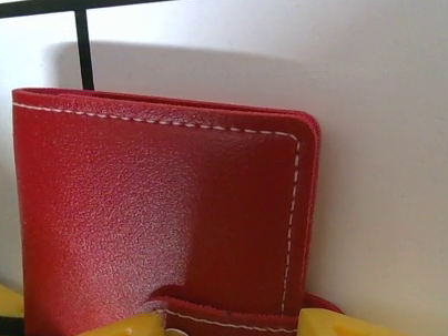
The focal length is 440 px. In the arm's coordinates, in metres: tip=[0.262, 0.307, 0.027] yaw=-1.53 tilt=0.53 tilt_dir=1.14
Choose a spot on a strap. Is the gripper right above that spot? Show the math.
Strap: at (233, 327)
Spot straight below the gripper: (231, 333)
Offset right in the picture ≈ 0.000 m
Offset up in the picture ≈ 0.002 m
Picture right, in the arm's axes = (cos(yaw), sin(yaw)) = (cos(-1.53), sin(-1.53)) = (0.041, -0.999)
Picture up, in the arm's axes = (-sin(yaw), cos(yaw)) = (0.999, 0.041)
Move = offset right · picture right + offset up · picture up = 0.000 · (0.041, -0.999) + 0.002 · (0.999, 0.041) = (0.002, 0.000) m
New position = tip + move = (0.262, 0.307) + (0.002, 0.000) = (0.264, 0.307) m
Length of the move = √(0.002² + 0.000²) = 0.002 m
Lined up (within 0.02 m)? 0.002 < 0.02, so yes
